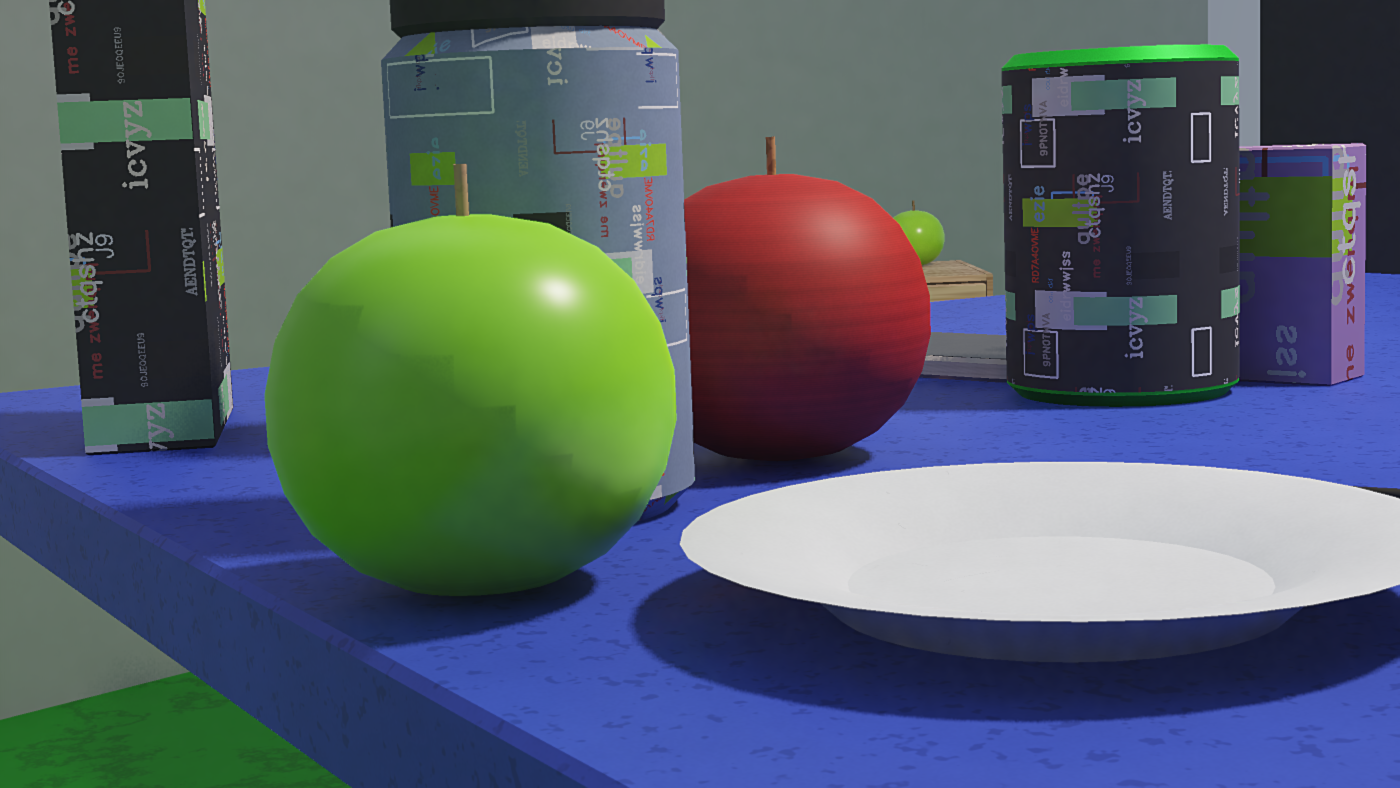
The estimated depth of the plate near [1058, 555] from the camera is 38.4 cm.
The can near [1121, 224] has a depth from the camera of 59.3 cm.
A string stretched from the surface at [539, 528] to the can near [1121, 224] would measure 29.2 cm.
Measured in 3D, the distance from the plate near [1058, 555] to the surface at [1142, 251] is 23.1 cm.
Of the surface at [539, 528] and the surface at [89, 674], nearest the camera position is the surface at [539, 528].
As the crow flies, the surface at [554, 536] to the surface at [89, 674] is 287.4 cm.
